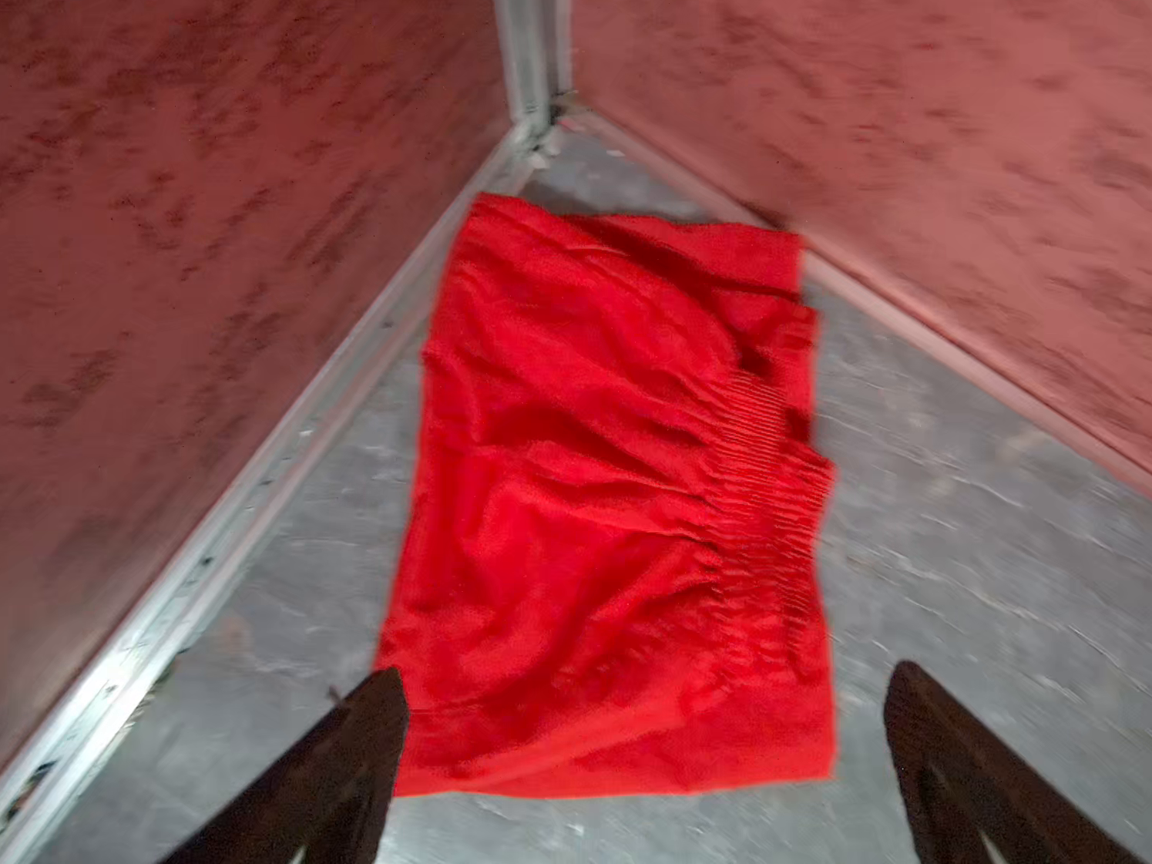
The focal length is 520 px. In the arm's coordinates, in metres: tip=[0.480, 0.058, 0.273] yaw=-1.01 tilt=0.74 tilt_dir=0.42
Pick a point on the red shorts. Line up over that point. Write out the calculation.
Red shorts: at (606, 640)
Spot straight below the gripper: (592, 598)
Error right in the picture ≈ 0.008 m
Error up in the picture ≈ -0.021 m
Picture right, in the arm's axes = (cos(yaw), sin(yaw)) = (cos(-1.01), sin(-1.01)) = (0.532, -0.847)
Picture up, in the arm's axes = (-sin(yaw), cos(yaw)) = (0.847, 0.532)
Move = error right × picture right + error up × picture up = 0.008 × (0.532, -0.847) + (-0.021) × (0.847, 0.532) = (-0.014, -0.018) m
Goal = tip + move = (0.480, 0.058) + (-0.014, -0.018) = (0.466, 0.040) m
Length of the move = √((-0.014)² + (-0.018)²) = 0.023 m
Lined up before moving (within 0.02 m)? 0.023 ≥ 0.02, so no
